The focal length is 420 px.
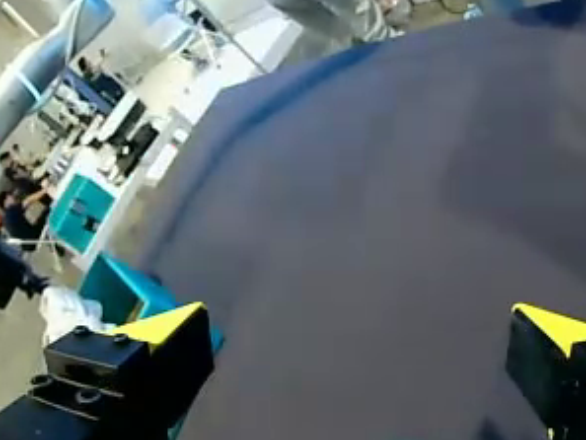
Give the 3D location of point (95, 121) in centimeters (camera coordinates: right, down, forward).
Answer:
(-265.3, -118.3, 498.9)

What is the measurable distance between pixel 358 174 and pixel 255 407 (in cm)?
36.9

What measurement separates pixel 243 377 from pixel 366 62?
63.0cm

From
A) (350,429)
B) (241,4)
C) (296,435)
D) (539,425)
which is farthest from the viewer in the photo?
(241,4)

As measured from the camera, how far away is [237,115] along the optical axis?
1.092 m

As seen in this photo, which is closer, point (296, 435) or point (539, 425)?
point (539, 425)

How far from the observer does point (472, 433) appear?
32.2cm

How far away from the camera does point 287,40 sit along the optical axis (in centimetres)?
320.8

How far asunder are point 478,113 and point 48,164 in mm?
4567

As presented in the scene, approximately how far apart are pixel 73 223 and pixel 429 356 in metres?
1.551

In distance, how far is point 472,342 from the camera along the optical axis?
0.371 metres

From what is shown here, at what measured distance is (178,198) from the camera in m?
1.058

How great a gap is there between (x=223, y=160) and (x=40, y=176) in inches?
183.96

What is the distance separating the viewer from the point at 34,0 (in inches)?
232.04

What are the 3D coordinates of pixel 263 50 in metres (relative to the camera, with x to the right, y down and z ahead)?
(-0.273, -1.378, 3.235)

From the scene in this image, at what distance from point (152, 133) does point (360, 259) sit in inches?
58.92

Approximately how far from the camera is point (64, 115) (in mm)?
5438

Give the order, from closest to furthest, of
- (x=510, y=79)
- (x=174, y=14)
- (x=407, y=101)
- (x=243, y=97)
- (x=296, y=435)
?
(x=296, y=435) → (x=510, y=79) → (x=407, y=101) → (x=243, y=97) → (x=174, y=14)

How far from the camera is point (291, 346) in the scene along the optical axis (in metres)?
0.534

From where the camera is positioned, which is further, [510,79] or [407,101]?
[407,101]

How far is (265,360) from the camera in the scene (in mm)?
552

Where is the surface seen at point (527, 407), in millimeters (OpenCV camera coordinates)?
(195, 176, 301)

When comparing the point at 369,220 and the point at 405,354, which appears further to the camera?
the point at 369,220
